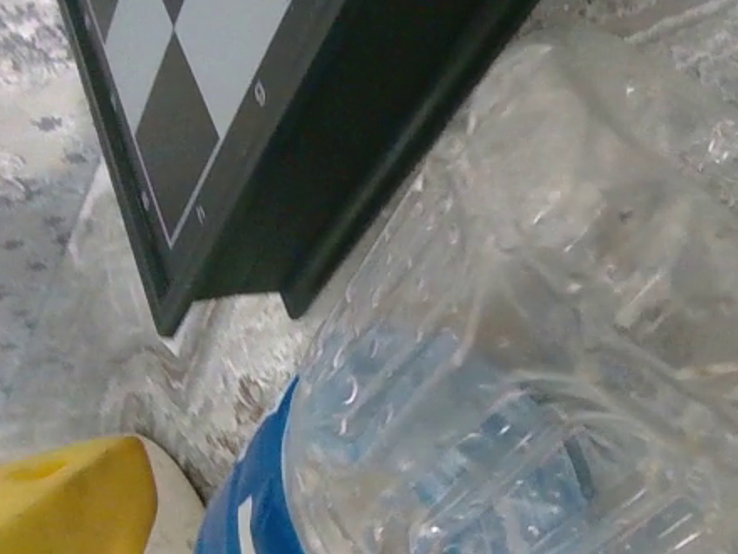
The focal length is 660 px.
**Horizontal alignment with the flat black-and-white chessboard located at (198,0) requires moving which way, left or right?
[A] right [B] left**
B

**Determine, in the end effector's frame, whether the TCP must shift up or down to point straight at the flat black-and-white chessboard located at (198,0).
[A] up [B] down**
A

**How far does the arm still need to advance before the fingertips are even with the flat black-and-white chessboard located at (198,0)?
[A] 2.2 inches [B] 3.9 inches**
B

